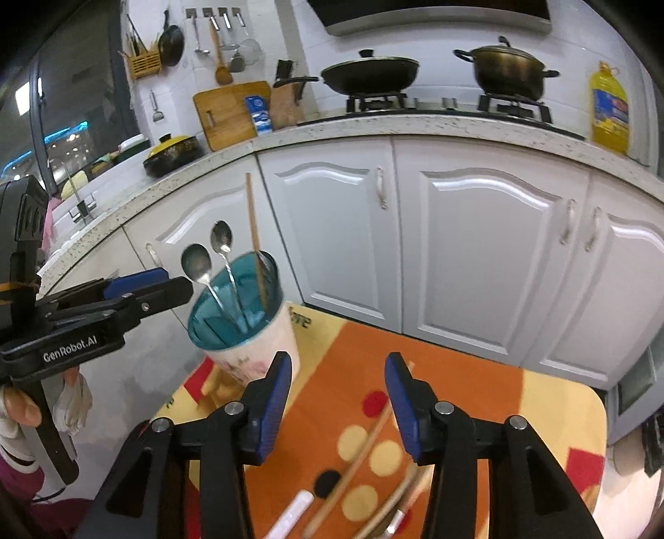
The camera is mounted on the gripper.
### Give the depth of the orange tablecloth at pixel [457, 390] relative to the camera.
about 26.0 cm

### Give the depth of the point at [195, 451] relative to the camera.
about 6.4 cm

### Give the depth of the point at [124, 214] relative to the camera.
about 41.5 cm

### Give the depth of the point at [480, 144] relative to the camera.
about 37.6 cm

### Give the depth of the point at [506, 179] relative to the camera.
about 39.3 cm

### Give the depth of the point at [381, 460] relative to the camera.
about 21.9 cm

